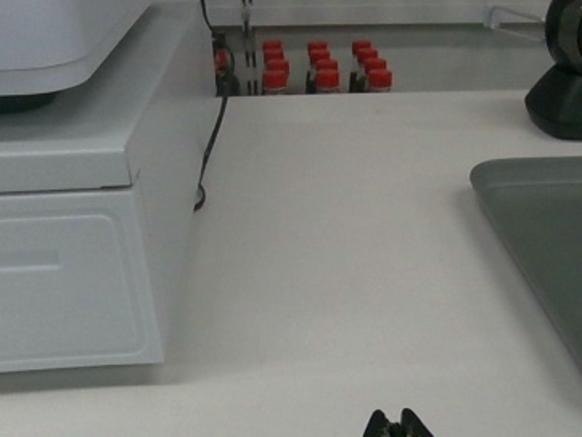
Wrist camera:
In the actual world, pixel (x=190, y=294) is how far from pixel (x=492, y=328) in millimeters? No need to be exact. Approximately 162 mm.
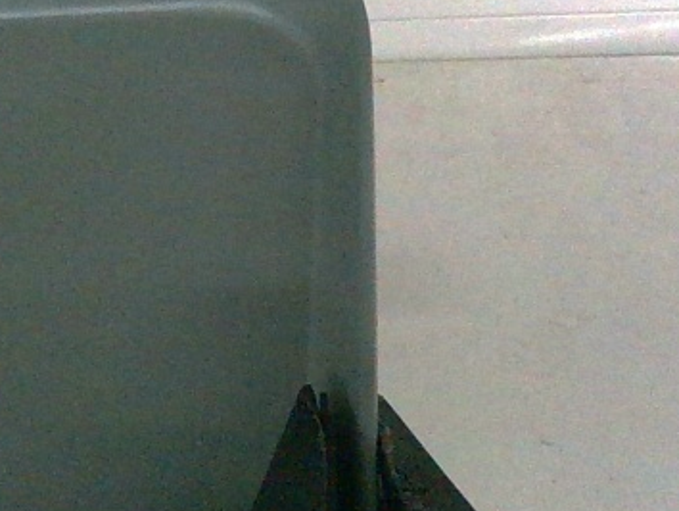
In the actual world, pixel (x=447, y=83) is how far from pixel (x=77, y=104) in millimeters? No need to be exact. Approximately 204 mm.
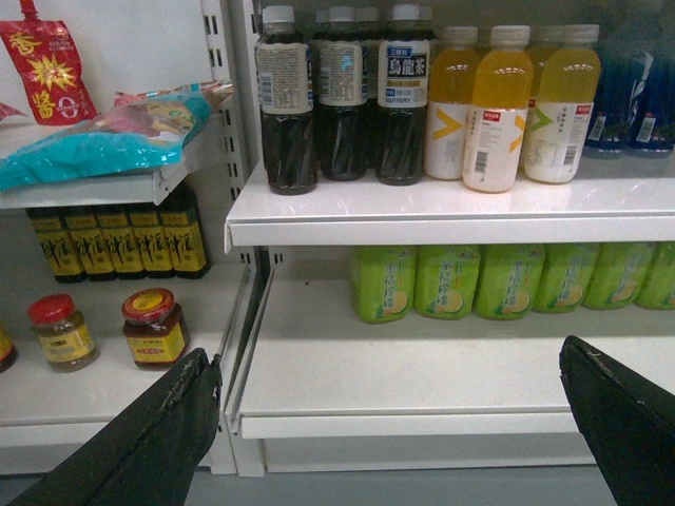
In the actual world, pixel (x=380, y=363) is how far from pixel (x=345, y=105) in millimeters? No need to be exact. Approximately 376 mm.
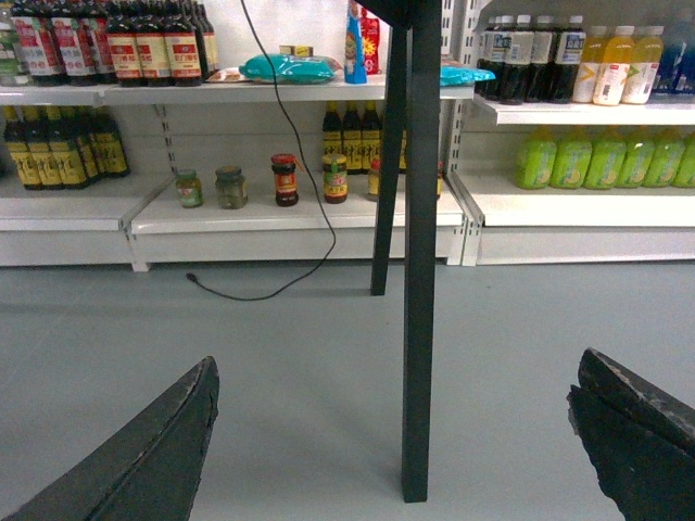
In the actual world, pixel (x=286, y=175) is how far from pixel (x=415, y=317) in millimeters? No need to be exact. Approximately 733 mm.
